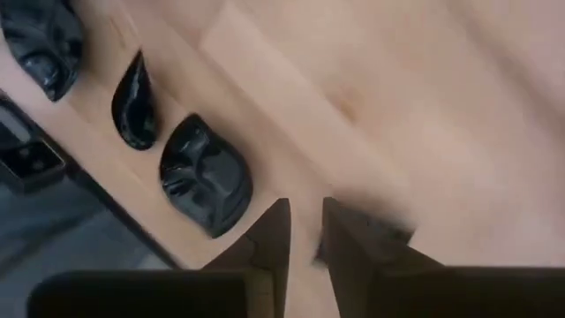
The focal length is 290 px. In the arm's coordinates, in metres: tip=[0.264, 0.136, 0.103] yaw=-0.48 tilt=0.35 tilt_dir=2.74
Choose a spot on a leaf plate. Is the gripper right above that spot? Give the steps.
Leaf plate: pixel (205, 175)
Spot straight below the gripper: (349, 131)
Error right in the image ≈ -0.105 m
Error up in the image ≈ -0.038 m
Image right, in the arm's axes = (cos(yaw), sin(yaw)) = (cos(-0.48), sin(-0.48)) = (0.887, -0.462)
Image up, in the arm's axes = (-sin(yaw), cos(yaw)) = (0.462, 0.887)
Move = error right · image right + error up · image up = -0.105 · (0.887, -0.462) + (-0.038) · (0.462, 0.887) = (-0.111, 0.015) m
Goal = tip + move = (0.264, 0.136) + (-0.111, 0.015) = (0.153, 0.151) m
Distance to move = √((-0.111)² + 0.015²) = 0.112 m
Lined up (within 0.02 m)? 0.112 ≥ 0.02, so no
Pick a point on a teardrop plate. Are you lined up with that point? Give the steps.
Teardrop plate: pixel (135, 102)
Spot straight below the gripper: (349, 131)
Error right in the image ≈ -0.173 m
Error up in the image ≈ 0.015 m
Image right, in the arm's axes = (cos(yaw), sin(yaw)) = (cos(-0.48), sin(-0.48)) = (0.887, -0.462)
Image up, in the arm's axes = (-sin(yaw), cos(yaw)) = (0.462, 0.887)
Move = error right · image right + error up · image up = -0.173 · (0.887, -0.462) + 0.015 · (0.462, 0.887) = (-0.147, 0.093) m
Goal = tip + move = (0.264, 0.136) + (-0.147, 0.093) = (0.117, 0.229) m
Distance to move = √((-0.147)² + 0.093²) = 0.174 m
Lined up (within 0.02 m)? 0.174 ≥ 0.02, so no
